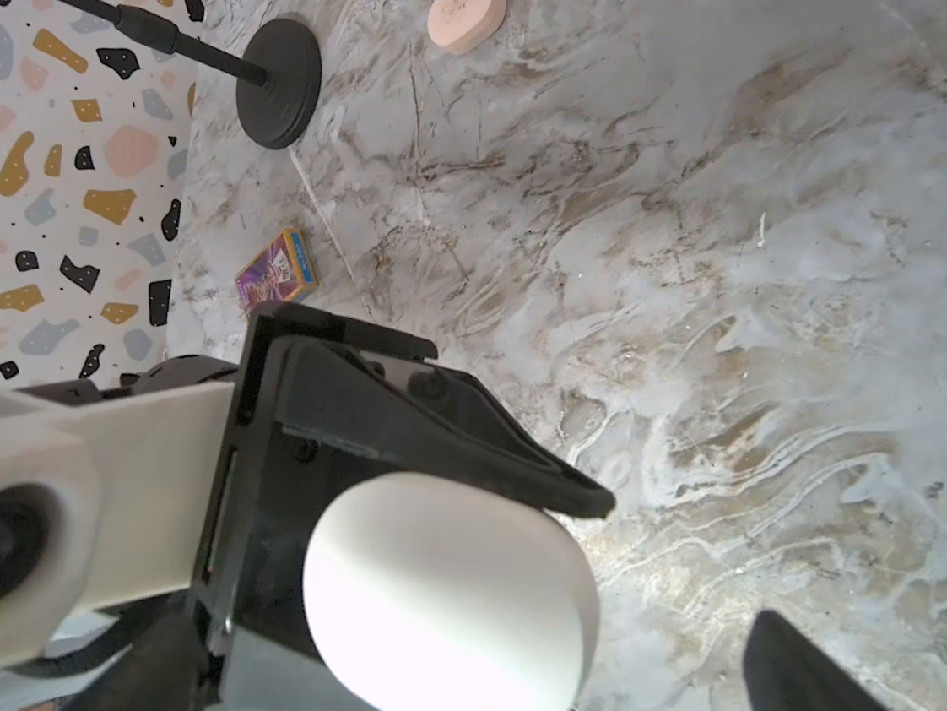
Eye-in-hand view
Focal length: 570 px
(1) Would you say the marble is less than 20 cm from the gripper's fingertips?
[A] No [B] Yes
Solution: [A] No
